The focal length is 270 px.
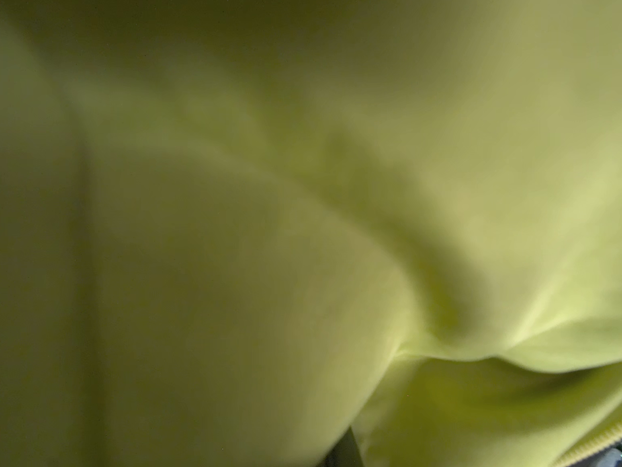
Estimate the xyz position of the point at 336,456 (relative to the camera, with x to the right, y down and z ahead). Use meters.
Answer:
(0.007, 0.056, 0.069)

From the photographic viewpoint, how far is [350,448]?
0.071 m

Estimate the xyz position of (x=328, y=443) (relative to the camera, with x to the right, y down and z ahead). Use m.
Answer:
(0.005, 0.056, 0.073)

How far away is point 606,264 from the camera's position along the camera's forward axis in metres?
0.066

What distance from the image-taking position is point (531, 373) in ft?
0.272

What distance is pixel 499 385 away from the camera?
3.28 inches

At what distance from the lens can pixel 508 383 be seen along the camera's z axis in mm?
83

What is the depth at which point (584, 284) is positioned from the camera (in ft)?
0.227

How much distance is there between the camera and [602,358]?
0.243 feet

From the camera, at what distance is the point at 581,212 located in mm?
61

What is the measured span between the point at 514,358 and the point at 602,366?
25 mm

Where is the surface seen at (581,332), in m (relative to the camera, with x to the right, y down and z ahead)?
(0.078, 0.027, 0.075)

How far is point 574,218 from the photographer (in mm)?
61
